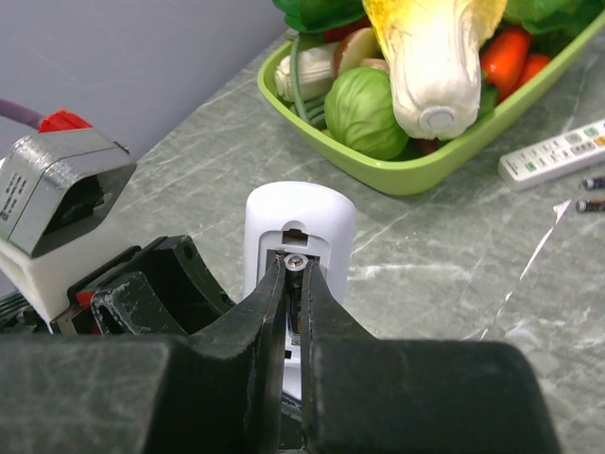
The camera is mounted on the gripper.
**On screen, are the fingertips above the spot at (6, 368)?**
yes

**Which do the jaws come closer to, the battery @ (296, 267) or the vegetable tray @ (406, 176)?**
battery

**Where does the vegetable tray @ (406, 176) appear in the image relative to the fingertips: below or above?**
above

